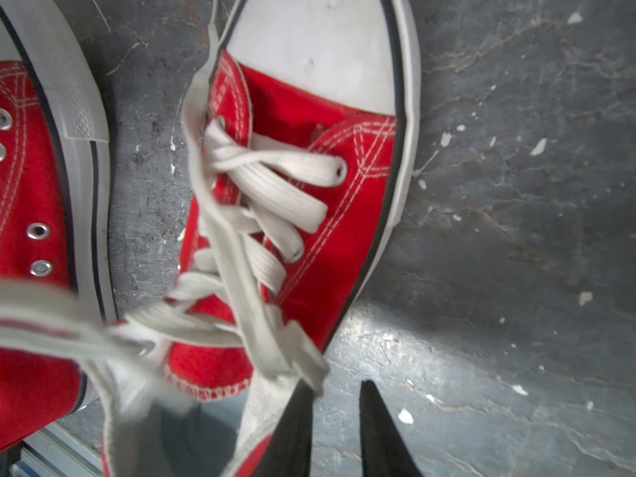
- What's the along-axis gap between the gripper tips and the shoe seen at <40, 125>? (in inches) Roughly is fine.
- 4 inches
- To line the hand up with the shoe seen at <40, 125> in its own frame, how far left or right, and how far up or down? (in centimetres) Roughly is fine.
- left 16 centimetres; up 7 centimetres
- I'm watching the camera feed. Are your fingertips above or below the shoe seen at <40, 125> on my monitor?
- below
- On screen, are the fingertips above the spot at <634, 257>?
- no
